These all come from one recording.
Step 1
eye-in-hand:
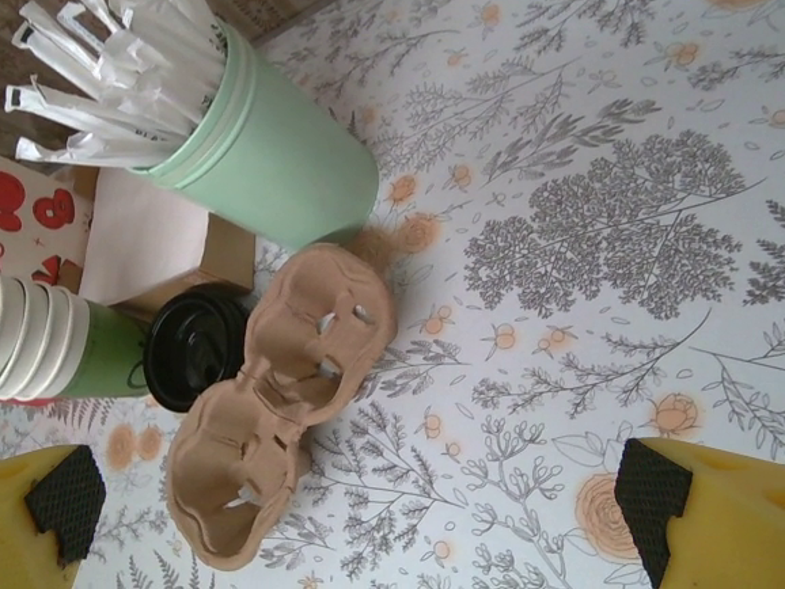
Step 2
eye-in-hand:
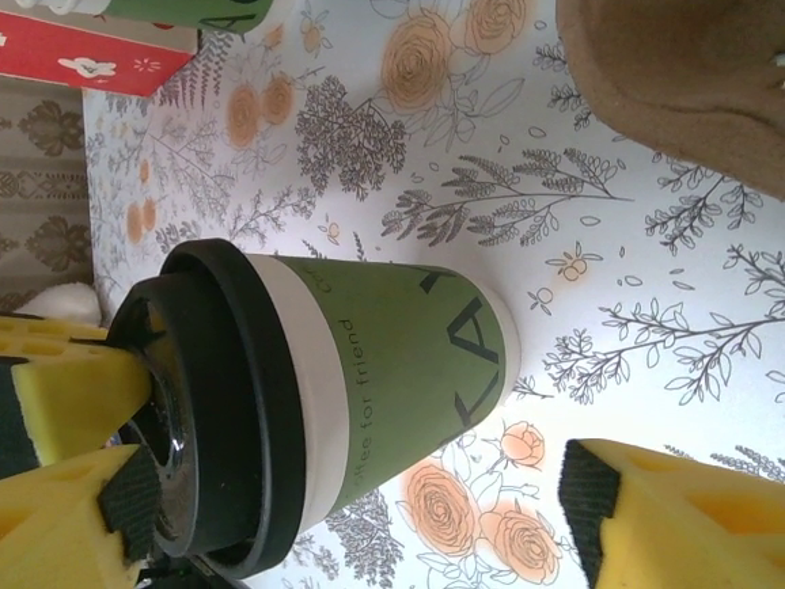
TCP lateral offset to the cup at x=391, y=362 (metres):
right 0.01
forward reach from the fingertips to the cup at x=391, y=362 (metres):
0.05
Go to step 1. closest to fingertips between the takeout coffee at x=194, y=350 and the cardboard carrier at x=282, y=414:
cardboard carrier
